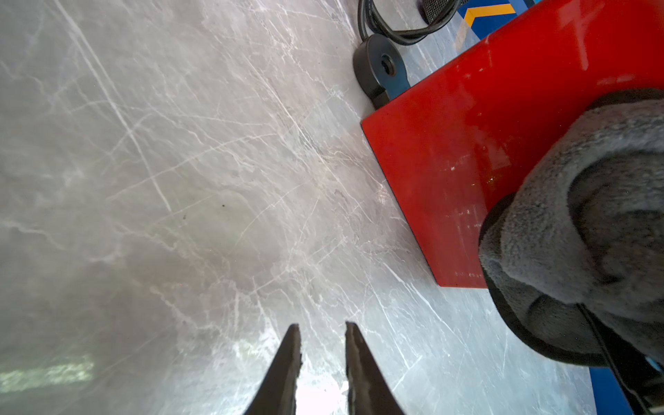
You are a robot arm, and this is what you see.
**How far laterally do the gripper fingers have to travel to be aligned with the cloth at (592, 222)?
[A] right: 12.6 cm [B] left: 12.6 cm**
[A] right: 12.6 cm

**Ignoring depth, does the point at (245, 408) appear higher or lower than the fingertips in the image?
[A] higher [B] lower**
[B] lower

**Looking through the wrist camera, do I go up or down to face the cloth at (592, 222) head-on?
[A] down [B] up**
[B] up

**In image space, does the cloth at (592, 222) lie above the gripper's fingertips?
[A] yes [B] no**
[A] yes

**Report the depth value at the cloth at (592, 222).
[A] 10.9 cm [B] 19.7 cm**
[A] 10.9 cm

